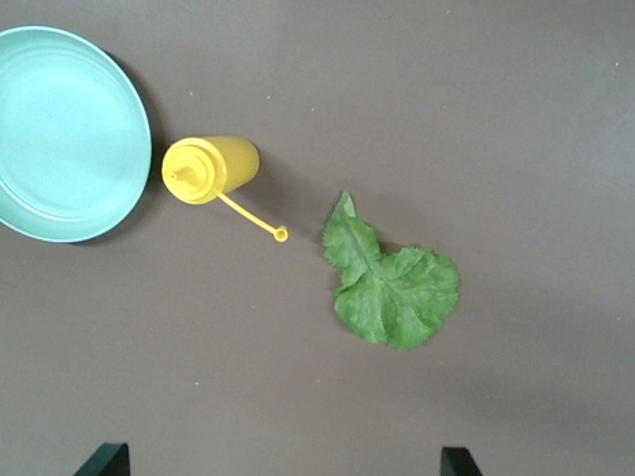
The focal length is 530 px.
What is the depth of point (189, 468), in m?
0.613
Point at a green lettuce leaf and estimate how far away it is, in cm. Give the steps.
Position in the image: (393, 298)
Endpoints: (323, 245), (442, 322)
Apparent span = sqrt((442 - 323)**2 + (322 - 245)**2) = 142 px
Physical span ~ 14.5 cm
Distance from the camera = focal length * physical span / apparent span = 530 * 14.5 / 142 = 54.1 cm
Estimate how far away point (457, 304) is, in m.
0.540
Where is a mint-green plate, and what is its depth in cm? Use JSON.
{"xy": [49, 134], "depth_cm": 51.6}
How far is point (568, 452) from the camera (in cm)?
57.5
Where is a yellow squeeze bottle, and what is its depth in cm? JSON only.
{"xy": [204, 168], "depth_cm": 37.0}
